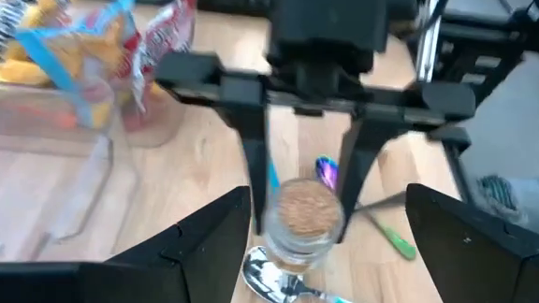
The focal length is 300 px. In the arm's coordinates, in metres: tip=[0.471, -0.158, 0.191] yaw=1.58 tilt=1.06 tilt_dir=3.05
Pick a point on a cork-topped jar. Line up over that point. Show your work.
Cork-topped jar: pixel (305, 213)
Going straight down, the gripper lands at: (302, 243)
Offset right in the image ≈ 0.000 m
Offset up in the image ≈ 0.012 m
Image right, in the arm's axes = (cos(yaw), sin(yaw)) = (cos(1.58), sin(1.58)) = (-0.009, 1.000)
Image up, in the arm's axes = (-sin(yaw), cos(yaw)) = (-1.000, -0.009)
Move = offset right * image right + offset up * image up = 0.000 * (-0.009, 1.000) + 0.012 * (-1.000, -0.009) = (-0.012, 0.000) m
Target = tip + move = (0.471, -0.158) + (-0.012, 0.000) = (0.459, -0.158) m
Length of the move = sqrt((-0.012)^2 + 0.000^2) = 0.012 m
Lined up already (within 0.02 m)? 0.012 < 0.02, so yes
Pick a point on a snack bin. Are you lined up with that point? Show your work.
Snack bin: pixel (67, 174)
Going straight down, the gripper lands at: (302, 243)
Offset right in the image ≈ -0.206 m
Offset up in the image ≈ 0.108 m
Image right, in the arm's axes = (cos(yaw), sin(yaw)) = (cos(1.58), sin(1.58)) = (-0.009, 1.000)
Image up, in the arm's axes = (-sin(yaw), cos(yaw)) = (-1.000, -0.009)
Move = offset right * image right + offset up * image up = -0.206 * (-0.009, 1.000) + 0.108 * (-1.000, -0.009) = (-0.106, -0.207) m
Target = tip + move = (0.471, -0.158) + (-0.106, -0.207) = (0.365, -0.365) m
Length of the move = sqrt((-0.106)^2 + (-0.207)^2) = 0.233 m
Lined up (within 0.02 m)? 0.233 >= 0.02, so no
